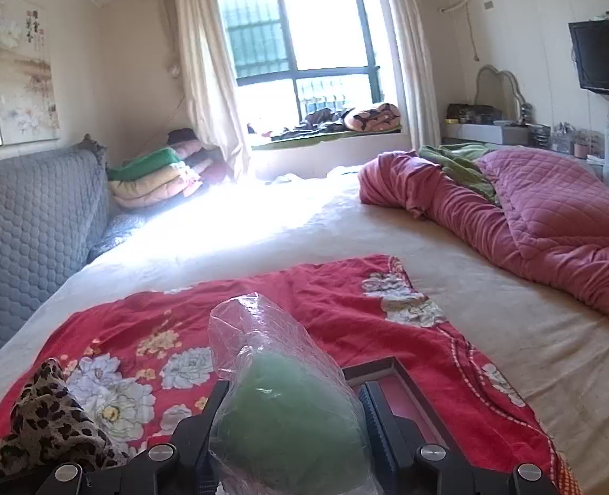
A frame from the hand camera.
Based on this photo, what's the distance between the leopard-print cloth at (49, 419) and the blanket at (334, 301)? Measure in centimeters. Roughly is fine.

approx 54 centimetres

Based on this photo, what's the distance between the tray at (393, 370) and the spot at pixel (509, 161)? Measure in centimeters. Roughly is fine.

approx 89 centimetres

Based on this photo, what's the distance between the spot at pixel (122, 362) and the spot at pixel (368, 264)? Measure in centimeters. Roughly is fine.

approx 55 centimetres

